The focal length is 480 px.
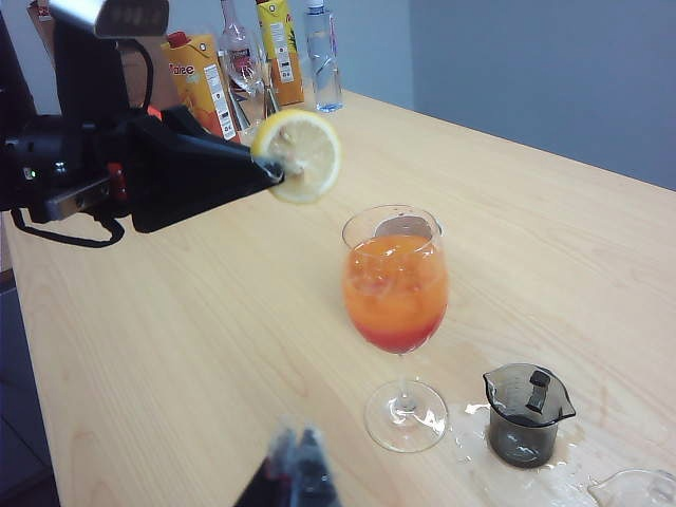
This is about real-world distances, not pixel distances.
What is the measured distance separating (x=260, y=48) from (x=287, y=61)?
0.11 meters

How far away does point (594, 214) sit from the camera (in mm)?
639

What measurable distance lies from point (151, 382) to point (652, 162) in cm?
168.6

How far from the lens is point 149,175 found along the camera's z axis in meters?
0.27

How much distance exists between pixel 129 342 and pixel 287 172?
0.39 m

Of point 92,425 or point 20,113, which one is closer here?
point 20,113

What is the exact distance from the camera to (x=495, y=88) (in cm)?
208.4

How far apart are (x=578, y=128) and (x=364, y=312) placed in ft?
5.80

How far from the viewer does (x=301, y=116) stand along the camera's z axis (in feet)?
0.89

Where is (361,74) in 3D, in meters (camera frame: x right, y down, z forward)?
(0.092, -0.921, 2.496)

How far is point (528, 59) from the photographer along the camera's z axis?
6.124ft

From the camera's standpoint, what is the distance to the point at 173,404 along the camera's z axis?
1.566 ft

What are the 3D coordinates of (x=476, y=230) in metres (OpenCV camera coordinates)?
(0.179, -0.029, 0.646)

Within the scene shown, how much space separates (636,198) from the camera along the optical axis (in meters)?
0.66

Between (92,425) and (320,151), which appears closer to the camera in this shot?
(320,151)

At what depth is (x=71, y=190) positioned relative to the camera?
23.7cm

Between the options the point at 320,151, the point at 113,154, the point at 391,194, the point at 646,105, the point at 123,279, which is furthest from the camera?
the point at 646,105
